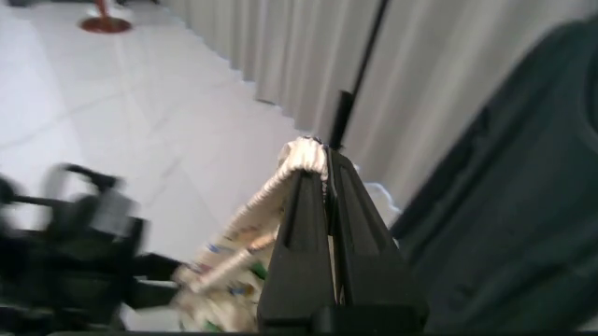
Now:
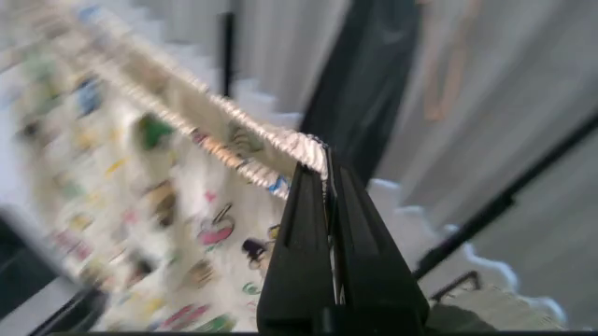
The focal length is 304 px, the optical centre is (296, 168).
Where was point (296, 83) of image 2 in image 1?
[386, 155]
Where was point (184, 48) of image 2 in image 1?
[273, 108]
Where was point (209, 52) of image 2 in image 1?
[297, 114]
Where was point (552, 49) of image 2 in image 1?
out of view
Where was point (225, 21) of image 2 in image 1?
[346, 99]
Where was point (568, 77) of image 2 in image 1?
out of view
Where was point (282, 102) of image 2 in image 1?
[367, 171]
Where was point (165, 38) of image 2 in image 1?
[257, 98]
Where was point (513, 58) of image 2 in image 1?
out of view
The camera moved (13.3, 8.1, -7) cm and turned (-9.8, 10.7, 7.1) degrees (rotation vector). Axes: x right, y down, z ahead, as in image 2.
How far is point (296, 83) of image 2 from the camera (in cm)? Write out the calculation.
Match in image 1: (386, 155)
Lens distortion: small
Without the rotation = (386, 155) rotated by (9.8, -10.7, -7.1) degrees = (323, 96)
Parallax in x = 323 - 296 = 27 px
Pixels from centre = 323 - 296 = 27 px
Depth = (focal length * move right - pixels from centre * move ahead) / parallax = (304 * 13.3 - 27 * (-7)) / 27 = (4043.2 - (-189)) / 27 = 4232.2 / 27 = 156.7 cm
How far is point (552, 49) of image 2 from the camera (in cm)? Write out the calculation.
Match in image 1: out of view, so can't triangulate
Depth by eye: about 83.8 cm
